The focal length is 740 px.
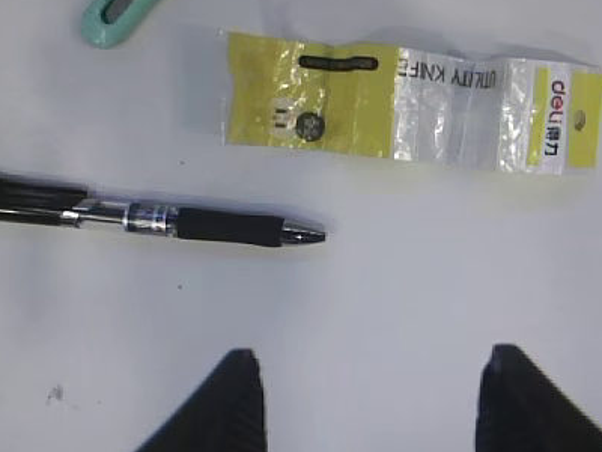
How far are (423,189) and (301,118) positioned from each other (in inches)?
2.04

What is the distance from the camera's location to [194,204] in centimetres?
28.1

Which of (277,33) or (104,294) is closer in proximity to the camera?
(277,33)

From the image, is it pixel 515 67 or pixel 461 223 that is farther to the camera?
pixel 461 223

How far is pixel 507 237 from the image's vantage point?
0.27m

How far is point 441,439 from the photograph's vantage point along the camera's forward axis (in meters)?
0.28

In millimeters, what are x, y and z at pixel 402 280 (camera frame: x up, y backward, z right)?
(-21, -276, 38)

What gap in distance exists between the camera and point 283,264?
28.0cm

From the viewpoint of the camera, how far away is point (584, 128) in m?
0.25

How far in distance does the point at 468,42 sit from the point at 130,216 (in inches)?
5.41

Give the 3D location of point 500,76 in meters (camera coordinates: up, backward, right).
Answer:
(0.051, -0.246, 0.068)

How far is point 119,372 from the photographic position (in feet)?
0.96

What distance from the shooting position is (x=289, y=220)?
0.28m

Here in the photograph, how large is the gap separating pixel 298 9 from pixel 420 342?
13.1 centimetres

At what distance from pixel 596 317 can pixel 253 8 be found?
6.69 inches

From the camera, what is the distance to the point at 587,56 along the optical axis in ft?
0.84

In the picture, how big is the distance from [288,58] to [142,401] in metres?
0.14

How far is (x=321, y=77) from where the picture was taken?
0.27m

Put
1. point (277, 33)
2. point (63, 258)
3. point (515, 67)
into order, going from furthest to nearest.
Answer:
point (63, 258) > point (277, 33) > point (515, 67)

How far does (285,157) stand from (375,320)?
0.230ft

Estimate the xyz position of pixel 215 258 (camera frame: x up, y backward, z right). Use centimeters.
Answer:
(-1.2, -28.3, -3.2)

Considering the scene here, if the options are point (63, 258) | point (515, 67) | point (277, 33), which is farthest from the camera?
point (63, 258)
